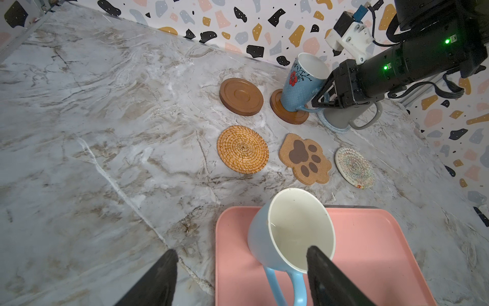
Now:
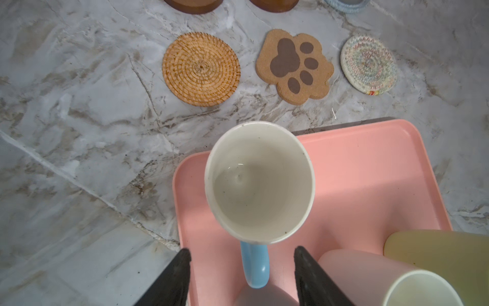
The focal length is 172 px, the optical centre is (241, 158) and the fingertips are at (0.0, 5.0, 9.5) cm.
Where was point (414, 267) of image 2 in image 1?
out of view
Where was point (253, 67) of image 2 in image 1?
[277, 153]
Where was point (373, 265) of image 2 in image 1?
out of view
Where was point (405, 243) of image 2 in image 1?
out of view
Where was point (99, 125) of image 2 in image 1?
[167, 172]
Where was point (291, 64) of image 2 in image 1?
[302, 156]
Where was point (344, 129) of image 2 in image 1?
[343, 209]
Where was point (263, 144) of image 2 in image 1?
[295, 206]
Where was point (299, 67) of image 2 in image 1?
[308, 160]
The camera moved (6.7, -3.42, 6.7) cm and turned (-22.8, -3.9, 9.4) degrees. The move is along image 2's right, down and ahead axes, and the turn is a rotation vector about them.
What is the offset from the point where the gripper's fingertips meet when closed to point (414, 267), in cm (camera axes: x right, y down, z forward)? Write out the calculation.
Match in image 1: out of view, so can't triangulate
Depth ≈ 14.1 cm
Right of the camera ≈ 14.2 cm
Down from the camera ≈ 8.3 cm
Offset = (right, down, depth) − fingertips = (14.2, 8.3, 14.1) − (0.0, 5.0, 9.5) = (14.2, 3.3, 4.6) cm
If I closed now, would that point be between the fingertips? no
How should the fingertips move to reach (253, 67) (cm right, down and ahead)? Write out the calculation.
Match in image 1: (277, 153)
Lens distortion: small
Without the rotation = (277, 153) rotated by (22.8, 3.9, -9.4) degrees = (286, 71)
Disparity in x = 286 − 253 = 33 px
Pixels from centre = 286 − 241 = 45 px
Depth = (focal length × move right − pixels from centre × move ahead) ÷ disparity = (172 × 6.7 − 45 × 6.7) ÷ 33 = (1152.4 − 301.5) ÷ 33 = 850.9 ÷ 33 = 25.8 cm
Right of the camera ≈ 1.7 cm
Down from the camera ≈ -13.0 cm
Offset = (right, down, depth) − fingertips = (1.7, -13.0, 25.8) − (0.0, 5.0, 9.5) = (1.7, -18.0, 16.3) cm
If I closed now, would that point be between the fingertips? no
